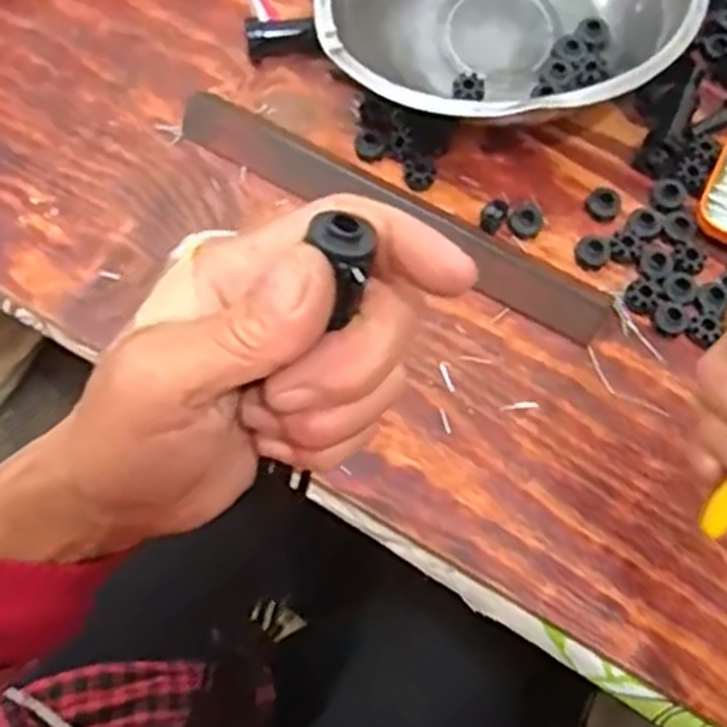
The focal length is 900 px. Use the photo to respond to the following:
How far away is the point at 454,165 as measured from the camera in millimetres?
536

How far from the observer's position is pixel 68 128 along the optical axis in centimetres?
54.7

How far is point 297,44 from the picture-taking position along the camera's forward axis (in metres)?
0.556

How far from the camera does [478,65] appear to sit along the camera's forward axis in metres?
0.549

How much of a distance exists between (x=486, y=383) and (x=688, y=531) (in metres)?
0.126

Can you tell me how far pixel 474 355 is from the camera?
48.8 cm

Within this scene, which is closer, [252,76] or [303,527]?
[252,76]

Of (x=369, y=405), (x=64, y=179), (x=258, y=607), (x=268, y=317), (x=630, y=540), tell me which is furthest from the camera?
(x=258, y=607)

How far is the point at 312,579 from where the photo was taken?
856mm

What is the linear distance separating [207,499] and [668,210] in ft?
1.123

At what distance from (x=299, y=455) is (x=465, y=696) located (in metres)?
0.420

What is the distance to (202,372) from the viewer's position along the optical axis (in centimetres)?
24.0

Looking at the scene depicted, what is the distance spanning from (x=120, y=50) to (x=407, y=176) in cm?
20.4

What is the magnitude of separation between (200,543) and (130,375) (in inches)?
25.61

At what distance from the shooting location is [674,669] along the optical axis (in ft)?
1.397

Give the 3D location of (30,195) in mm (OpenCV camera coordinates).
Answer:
(-190, -96, 523)

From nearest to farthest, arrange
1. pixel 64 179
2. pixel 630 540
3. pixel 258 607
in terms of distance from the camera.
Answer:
1. pixel 630 540
2. pixel 64 179
3. pixel 258 607

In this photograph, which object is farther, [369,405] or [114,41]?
[114,41]

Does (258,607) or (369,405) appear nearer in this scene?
(369,405)

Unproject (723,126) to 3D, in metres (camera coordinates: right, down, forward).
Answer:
(0.218, -0.143, 0.536)

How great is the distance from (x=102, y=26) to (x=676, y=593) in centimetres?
47.6

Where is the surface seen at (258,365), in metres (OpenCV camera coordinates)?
(-0.028, 0.001, 0.242)

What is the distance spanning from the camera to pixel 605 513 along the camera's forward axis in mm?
453
